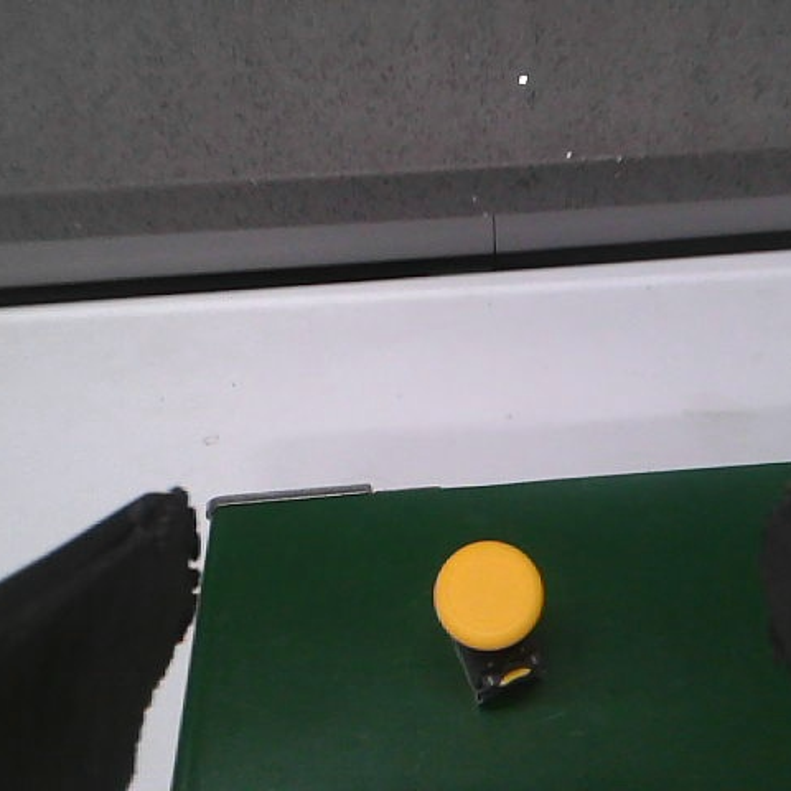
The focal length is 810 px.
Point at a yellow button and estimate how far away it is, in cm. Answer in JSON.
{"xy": [488, 584], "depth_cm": 31.1}
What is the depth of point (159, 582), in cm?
9.8
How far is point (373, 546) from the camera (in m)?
0.38
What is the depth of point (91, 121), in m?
0.49
